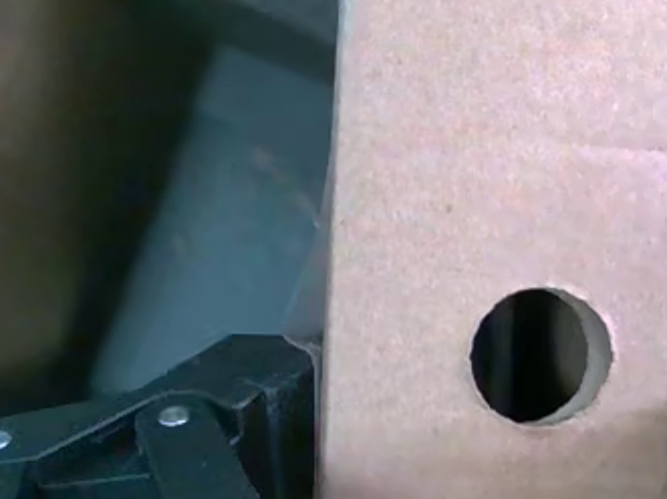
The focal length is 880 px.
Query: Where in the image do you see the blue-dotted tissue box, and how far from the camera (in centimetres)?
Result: No blue-dotted tissue box in view
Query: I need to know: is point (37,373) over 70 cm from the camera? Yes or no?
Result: No
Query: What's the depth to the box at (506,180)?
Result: Around 12.2 cm
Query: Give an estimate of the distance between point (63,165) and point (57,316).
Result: Around 8.1 cm
